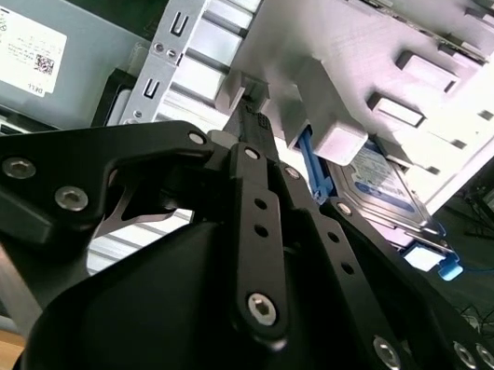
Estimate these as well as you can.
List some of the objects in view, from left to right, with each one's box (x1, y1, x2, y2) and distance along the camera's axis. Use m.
1. blue plastic drive bracket: [298, 128, 334, 205]; 0.286 m
2. blue plastic drive bracket: [438, 253, 463, 281]; 0.275 m

